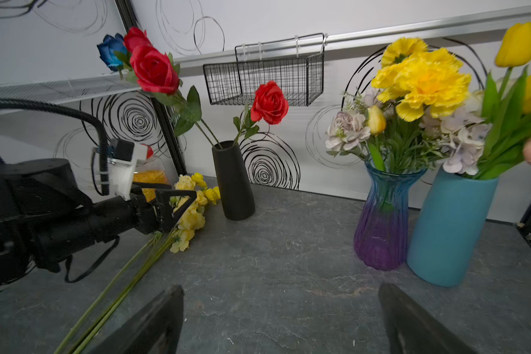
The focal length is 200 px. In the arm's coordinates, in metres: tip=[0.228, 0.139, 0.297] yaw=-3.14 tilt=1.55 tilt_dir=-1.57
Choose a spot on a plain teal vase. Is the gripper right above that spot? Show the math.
Plain teal vase: pixel (451, 230)
Spot straight below the gripper: below the picture
Gap right in the picture ≈ 0.271 m
Gap up in the picture ≈ 0.201 m
Picture right, in the arm's axes = (cos(yaw), sin(yaw)) = (cos(-3.14), sin(-3.14)) = (-1.000, -0.002)
Picture up, in the arm's axes = (-sin(yaw), cos(yaw)) = (0.002, -1.000)
Move = gap right × picture right + gap up × picture up = 0.271 × (-1.000, -0.002) + 0.201 × (0.002, -1.000) = (-0.271, -0.202) m
New position = tip + move = (0.228, 0.139) + (-0.271, -0.202) = (-0.043, -0.063) m
Length of the move = √((-0.271)² + (-0.202)²) = 0.338 m
Lined up (within 0.02 m)? 0.338 ≥ 0.02, so no
